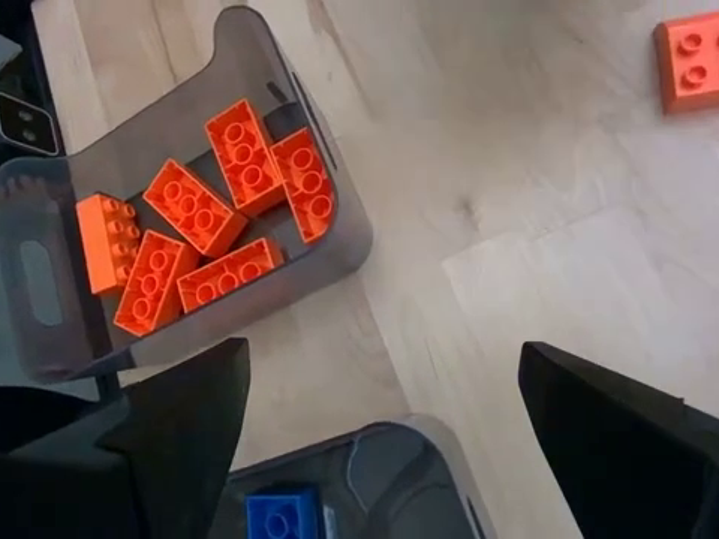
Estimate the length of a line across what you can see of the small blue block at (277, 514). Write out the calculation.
Physical size ≈ 3.7 cm
Edge pixels: (247, 514), (316, 514)
Size in the image = 316 - 247 = 69 px
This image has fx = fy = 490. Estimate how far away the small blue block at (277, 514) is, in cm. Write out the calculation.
Depth = focal length * physical size / size in the image = 490 * 3.7 / 69 = 26.3 cm
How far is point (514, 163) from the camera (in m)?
0.265
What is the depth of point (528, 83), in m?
0.269
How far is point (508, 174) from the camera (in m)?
0.265
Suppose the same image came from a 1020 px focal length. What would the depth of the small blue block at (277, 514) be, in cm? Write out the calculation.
Depth = focal length * physical size / size in the image = 1020 * 3.7 / 69 = 54.7 cm
